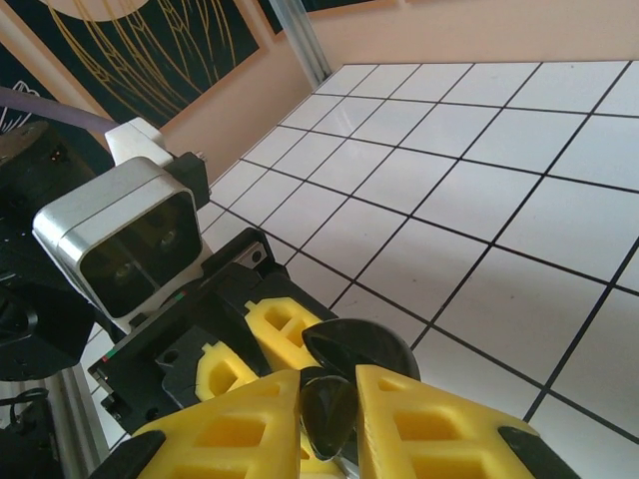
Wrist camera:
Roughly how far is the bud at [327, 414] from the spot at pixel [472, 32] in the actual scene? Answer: 62.6 cm.
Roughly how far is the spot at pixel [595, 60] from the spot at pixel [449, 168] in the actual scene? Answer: 22.9 cm.
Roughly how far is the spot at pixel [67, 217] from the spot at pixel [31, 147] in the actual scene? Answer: 8.8 cm.
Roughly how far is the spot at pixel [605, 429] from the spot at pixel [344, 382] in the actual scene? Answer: 25.3 cm.
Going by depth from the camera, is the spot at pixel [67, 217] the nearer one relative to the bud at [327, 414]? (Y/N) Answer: N.
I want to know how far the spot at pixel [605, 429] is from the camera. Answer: 24.7 cm.
